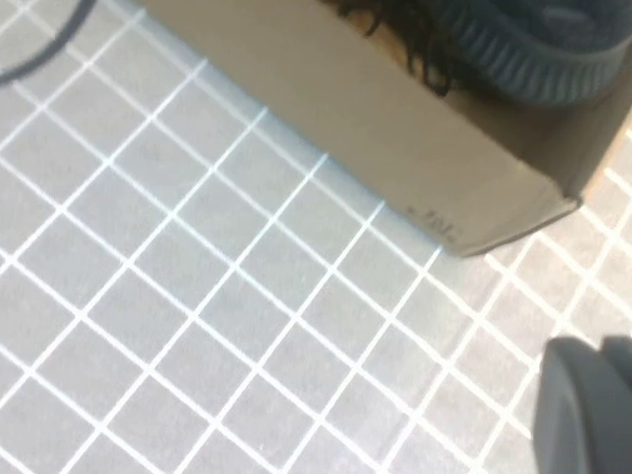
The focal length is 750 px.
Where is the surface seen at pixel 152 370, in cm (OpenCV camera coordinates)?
(-9.2, 7.5, 42.0)

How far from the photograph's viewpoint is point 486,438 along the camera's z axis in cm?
47.0

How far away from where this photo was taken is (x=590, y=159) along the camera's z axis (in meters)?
0.40

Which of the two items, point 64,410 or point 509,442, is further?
point 509,442

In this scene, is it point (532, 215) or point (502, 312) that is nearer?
point (532, 215)

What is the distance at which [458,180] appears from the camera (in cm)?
41.8

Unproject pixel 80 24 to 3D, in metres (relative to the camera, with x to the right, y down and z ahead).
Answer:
(-0.143, -0.129, 0.460)

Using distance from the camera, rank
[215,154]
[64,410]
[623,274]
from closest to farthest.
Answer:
[64,410], [215,154], [623,274]

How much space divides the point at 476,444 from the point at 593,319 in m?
0.12

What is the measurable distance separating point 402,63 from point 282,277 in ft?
0.57

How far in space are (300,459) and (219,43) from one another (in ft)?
0.82

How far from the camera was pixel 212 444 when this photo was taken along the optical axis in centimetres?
41.9

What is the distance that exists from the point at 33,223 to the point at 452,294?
26.0 centimetres

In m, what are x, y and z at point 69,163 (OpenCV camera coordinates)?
(-0.143, -0.043, 0.437)

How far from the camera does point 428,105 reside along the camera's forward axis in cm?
38.0

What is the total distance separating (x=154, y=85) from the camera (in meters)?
0.47

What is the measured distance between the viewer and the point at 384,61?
0.37 m

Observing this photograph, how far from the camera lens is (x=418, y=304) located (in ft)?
1.57

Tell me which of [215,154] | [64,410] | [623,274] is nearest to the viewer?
[64,410]

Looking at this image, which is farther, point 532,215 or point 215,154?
point 215,154

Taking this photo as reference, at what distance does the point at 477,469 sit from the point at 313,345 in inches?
5.00

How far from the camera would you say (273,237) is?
0.46m

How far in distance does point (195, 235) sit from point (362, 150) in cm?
11.2
